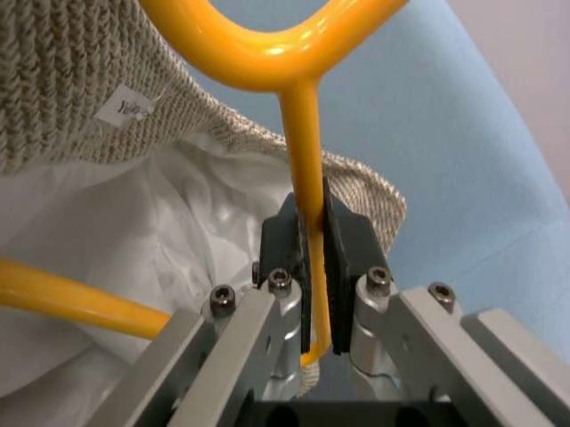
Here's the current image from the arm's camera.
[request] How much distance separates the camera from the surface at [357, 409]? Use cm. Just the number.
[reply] 5.6
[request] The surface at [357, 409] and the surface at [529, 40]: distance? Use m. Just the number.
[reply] 0.627
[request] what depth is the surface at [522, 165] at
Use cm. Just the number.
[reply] 43.8
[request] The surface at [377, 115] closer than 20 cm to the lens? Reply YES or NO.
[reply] NO
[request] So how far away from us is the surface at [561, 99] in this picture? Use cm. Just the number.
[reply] 49.5
